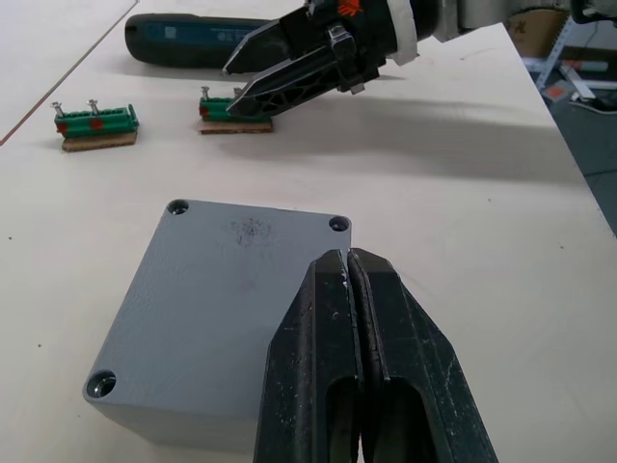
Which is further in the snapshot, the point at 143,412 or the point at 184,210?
the point at 184,210

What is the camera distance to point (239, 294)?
0.117 metres

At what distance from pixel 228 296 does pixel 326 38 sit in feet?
0.615

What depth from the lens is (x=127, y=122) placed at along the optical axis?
9.47 inches

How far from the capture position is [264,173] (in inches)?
9.15

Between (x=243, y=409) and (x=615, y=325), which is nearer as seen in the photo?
(x=243, y=409)

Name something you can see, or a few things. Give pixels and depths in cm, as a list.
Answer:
- lid (231, 290): 11.7 cm

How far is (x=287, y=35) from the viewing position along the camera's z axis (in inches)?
9.62

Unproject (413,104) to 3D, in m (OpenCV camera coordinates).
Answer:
(0.081, -0.097, 0.292)

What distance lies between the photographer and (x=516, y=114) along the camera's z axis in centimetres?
29.9

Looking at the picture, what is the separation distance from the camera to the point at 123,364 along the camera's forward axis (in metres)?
0.106

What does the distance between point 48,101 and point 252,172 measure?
16.5 centimetres

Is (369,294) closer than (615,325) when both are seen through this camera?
Yes

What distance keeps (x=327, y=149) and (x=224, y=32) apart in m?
0.124

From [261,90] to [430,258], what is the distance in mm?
142

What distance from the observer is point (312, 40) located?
9.57 inches

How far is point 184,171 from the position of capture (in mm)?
231

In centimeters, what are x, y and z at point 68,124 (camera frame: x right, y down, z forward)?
(-15.0, -6.6, 23.3)
